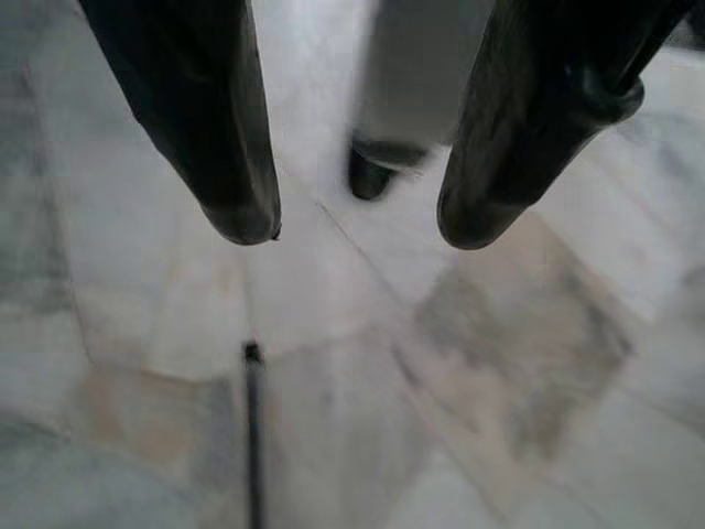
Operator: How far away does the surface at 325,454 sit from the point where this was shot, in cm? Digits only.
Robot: 62.2
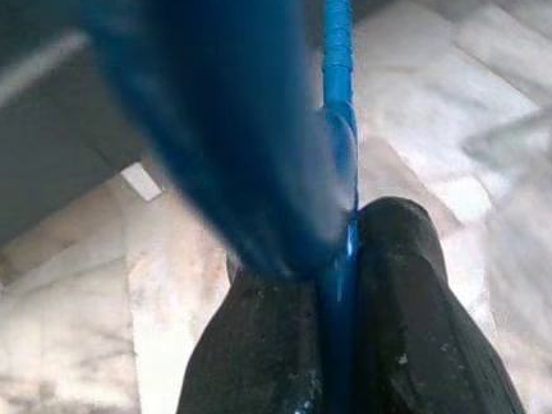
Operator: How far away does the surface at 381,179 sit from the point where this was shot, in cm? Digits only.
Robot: 93.2
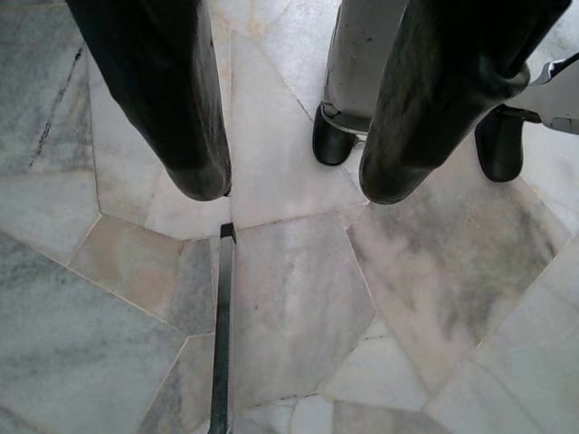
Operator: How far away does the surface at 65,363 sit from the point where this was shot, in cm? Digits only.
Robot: 61.7
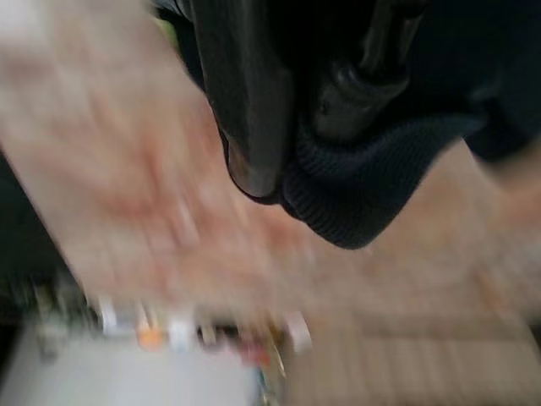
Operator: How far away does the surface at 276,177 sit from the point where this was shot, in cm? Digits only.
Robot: 7.3
